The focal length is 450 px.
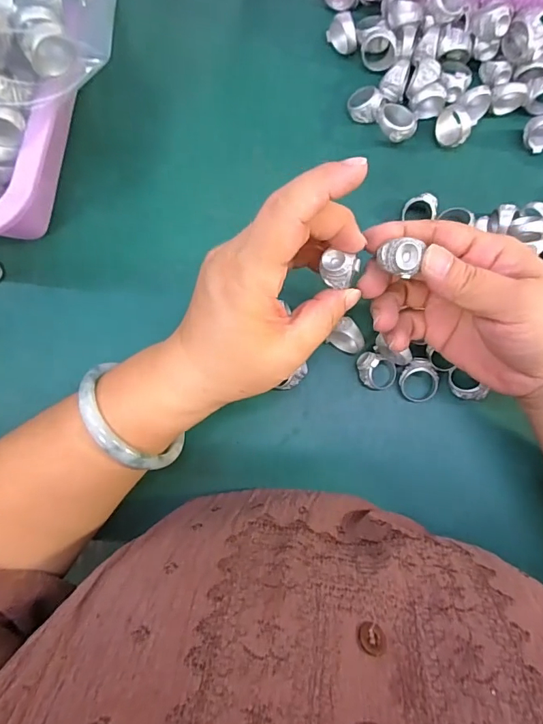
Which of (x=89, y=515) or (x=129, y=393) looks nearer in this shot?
(x=129, y=393)

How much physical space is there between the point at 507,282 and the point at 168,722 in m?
0.232

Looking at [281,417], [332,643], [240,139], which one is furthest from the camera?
[240,139]

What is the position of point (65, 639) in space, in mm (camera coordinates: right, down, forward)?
(-84, 113, 183)

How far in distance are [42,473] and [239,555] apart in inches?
4.43

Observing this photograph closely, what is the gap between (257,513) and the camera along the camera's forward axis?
0.820 feet

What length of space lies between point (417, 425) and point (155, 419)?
180mm

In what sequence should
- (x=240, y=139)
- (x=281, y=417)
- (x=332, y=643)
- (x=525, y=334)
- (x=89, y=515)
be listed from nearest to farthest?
(x=332, y=643)
(x=525, y=334)
(x=89, y=515)
(x=281, y=417)
(x=240, y=139)

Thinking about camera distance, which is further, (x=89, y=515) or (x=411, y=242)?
(x=89, y=515)

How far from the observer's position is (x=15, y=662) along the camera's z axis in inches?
6.82

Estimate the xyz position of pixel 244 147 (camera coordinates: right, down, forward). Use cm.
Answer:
(-2.0, -16.2, 34.7)

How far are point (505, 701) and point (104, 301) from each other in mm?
316

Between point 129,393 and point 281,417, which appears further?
point 281,417

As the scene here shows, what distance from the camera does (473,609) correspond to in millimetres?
199

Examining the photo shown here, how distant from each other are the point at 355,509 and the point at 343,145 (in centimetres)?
26.3

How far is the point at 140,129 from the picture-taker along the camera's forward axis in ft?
1.124

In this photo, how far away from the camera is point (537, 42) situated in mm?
308

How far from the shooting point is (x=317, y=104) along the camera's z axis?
348 mm

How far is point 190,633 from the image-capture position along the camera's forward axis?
176 mm

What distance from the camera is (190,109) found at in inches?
13.78

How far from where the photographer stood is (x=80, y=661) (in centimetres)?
17.1

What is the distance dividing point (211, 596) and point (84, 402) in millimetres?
115

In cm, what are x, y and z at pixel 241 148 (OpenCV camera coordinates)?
(-2.2, -16.0, 34.6)
